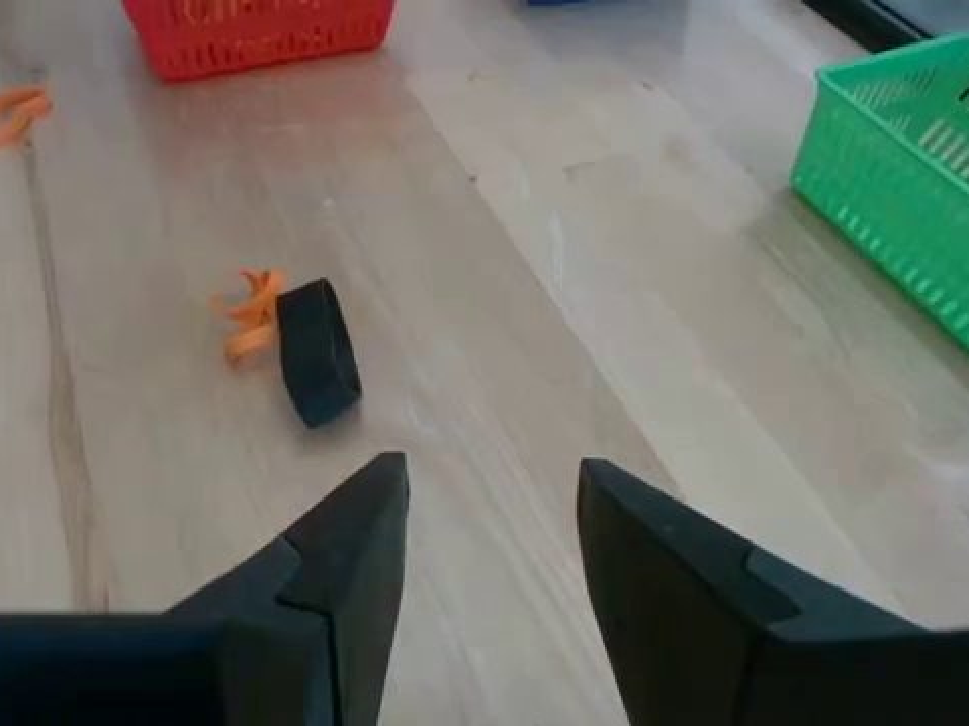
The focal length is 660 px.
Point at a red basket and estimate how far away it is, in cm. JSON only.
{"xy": [205, 37], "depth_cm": 32.7}
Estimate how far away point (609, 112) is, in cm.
35.9
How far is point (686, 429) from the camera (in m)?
0.247
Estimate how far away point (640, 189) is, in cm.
32.4
